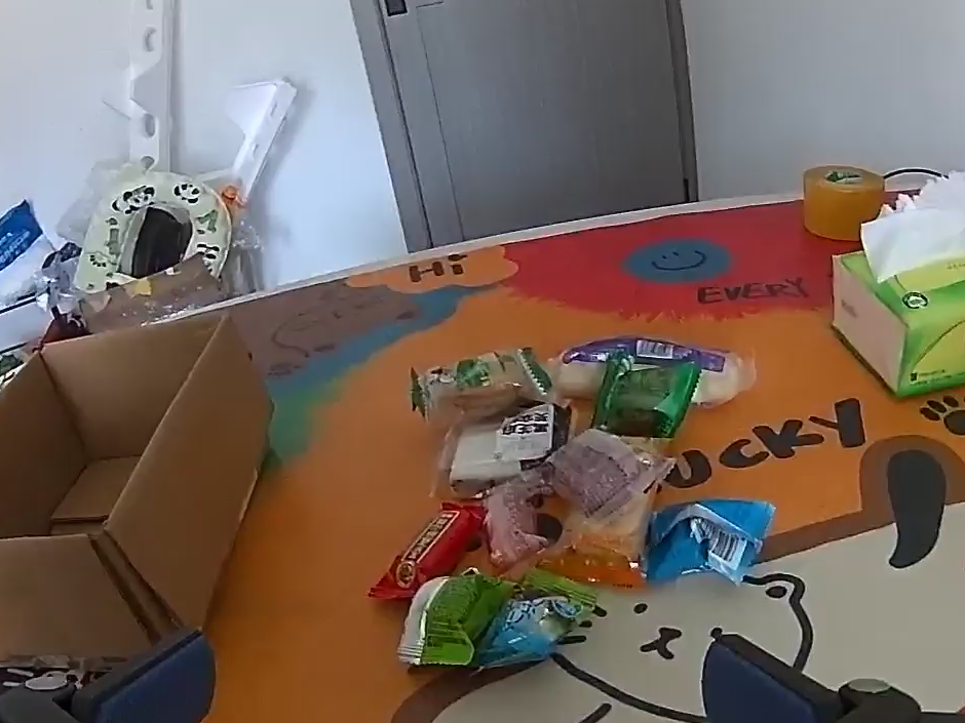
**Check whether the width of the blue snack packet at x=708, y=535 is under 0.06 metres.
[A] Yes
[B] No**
A

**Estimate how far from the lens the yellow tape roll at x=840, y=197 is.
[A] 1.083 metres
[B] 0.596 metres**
B

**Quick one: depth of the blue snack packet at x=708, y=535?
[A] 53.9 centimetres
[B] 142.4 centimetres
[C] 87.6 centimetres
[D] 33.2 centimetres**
D

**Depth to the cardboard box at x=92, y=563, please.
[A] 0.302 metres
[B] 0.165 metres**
A

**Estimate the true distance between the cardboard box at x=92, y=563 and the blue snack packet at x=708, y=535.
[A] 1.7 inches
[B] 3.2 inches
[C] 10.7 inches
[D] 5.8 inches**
C

